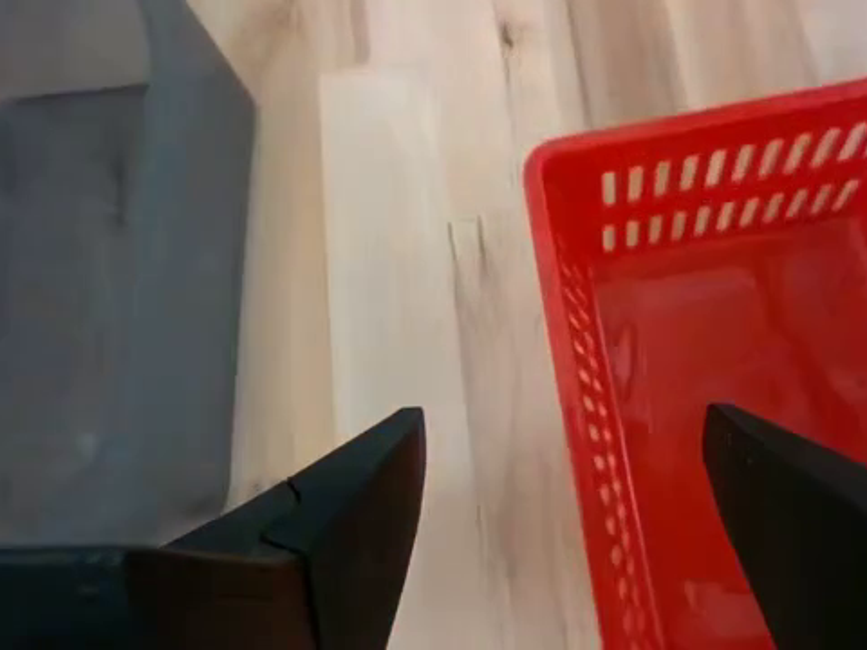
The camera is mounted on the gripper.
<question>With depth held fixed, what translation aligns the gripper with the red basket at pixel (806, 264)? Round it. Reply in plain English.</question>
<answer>Move 8 centimetres right and 1 centimetre up.</answer>
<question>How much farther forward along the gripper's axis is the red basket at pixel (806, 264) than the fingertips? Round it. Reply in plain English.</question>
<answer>I'd say 9 centimetres.</answer>
